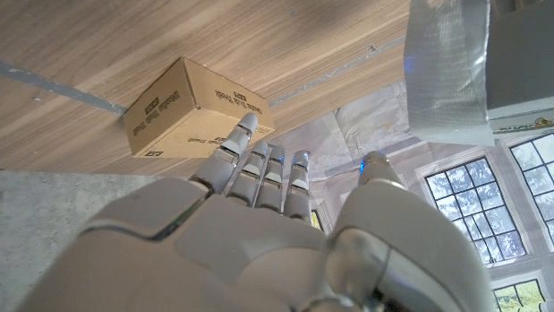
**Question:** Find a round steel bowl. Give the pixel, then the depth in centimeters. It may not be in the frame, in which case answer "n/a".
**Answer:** n/a

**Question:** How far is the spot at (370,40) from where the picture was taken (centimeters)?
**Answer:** Approx. 37.4 cm.

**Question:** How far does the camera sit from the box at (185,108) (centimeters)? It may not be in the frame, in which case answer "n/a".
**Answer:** Approx. 24.4 cm.

